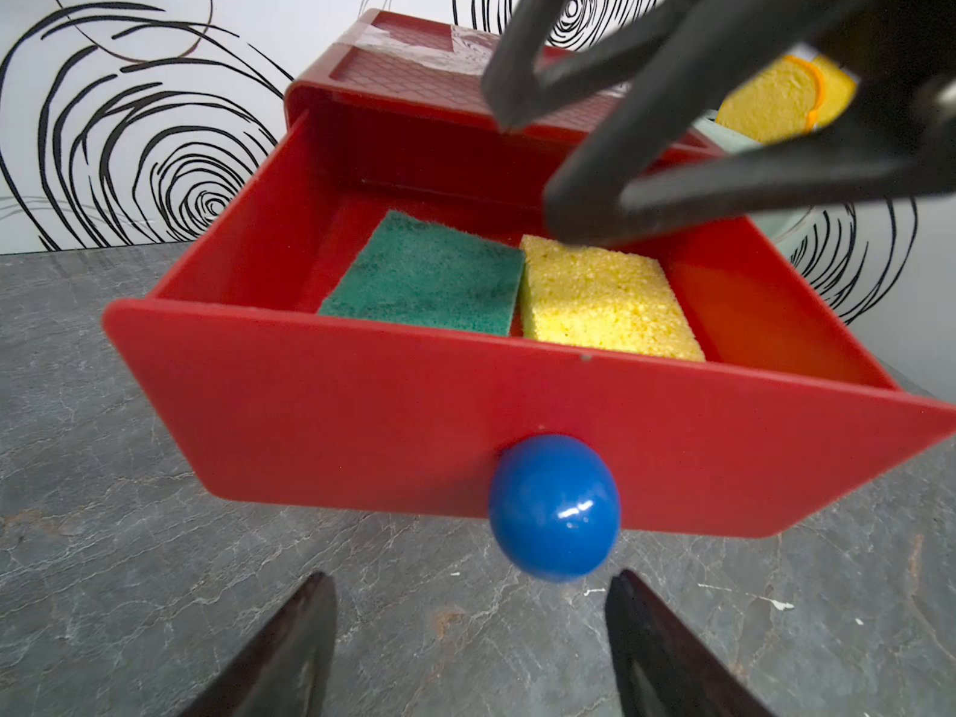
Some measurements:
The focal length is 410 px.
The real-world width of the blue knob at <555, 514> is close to 2.9 cm.
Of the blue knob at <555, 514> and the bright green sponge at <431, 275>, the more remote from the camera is the bright green sponge.
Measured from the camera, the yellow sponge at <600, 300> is 17.2 cm away.
